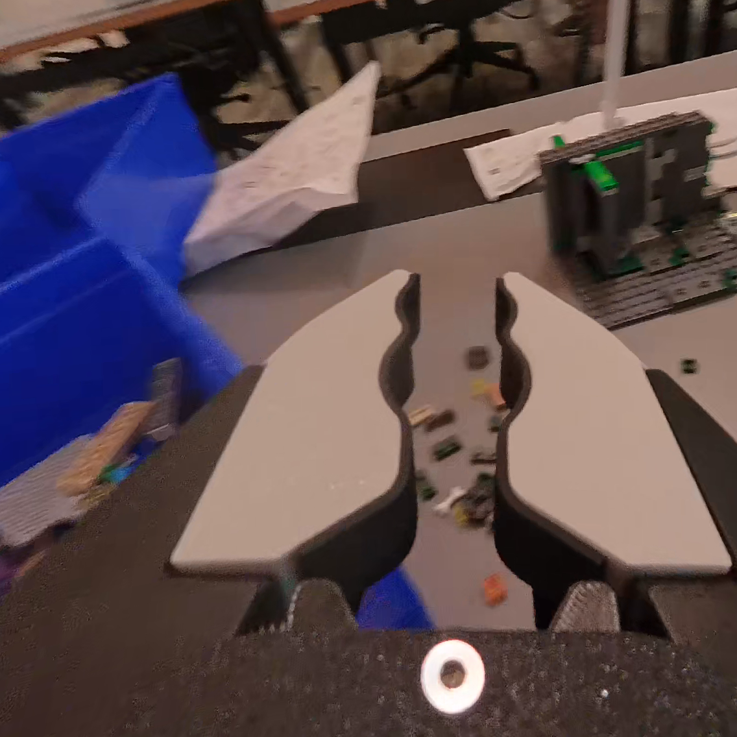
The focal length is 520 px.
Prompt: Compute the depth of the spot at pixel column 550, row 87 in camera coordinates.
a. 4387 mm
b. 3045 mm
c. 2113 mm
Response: c

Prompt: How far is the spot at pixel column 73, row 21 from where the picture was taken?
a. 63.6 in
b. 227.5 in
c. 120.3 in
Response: a

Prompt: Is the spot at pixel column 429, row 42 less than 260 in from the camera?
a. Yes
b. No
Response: a

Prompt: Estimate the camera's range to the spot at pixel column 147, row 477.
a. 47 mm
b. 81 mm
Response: b

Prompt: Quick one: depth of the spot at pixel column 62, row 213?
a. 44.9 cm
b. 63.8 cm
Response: b

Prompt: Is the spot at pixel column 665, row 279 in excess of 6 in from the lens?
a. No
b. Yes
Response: b

